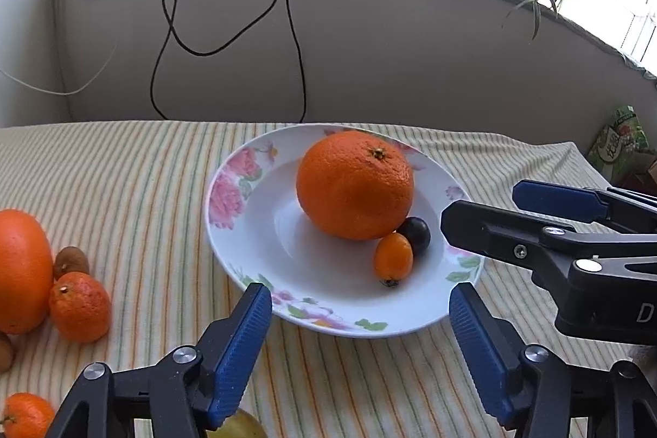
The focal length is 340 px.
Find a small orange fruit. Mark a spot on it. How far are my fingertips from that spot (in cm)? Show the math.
Where the fingertips would meet: pixel (360, 289), depth ≈ 13.1 cm
Small orange fruit: pixel (393, 258), depth ≈ 19.3 cm
Ahead = object depth - fingertip depth = 19.3 - 13.1 = 6.2 cm
Right of the fingertips ≈ 1.9 cm
Down from the fingertips ≈ -0.2 cm
Total distance = sqrt(ahead^2 + right^2 + down^2) = sqrt(6.2^2 + 1.9^2 + (-0.2)^2) = 6.5 cm
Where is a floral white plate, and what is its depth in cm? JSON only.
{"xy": [320, 280], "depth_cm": 19.1}
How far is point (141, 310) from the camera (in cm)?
15.2
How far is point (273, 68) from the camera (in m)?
0.460
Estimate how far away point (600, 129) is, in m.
0.710
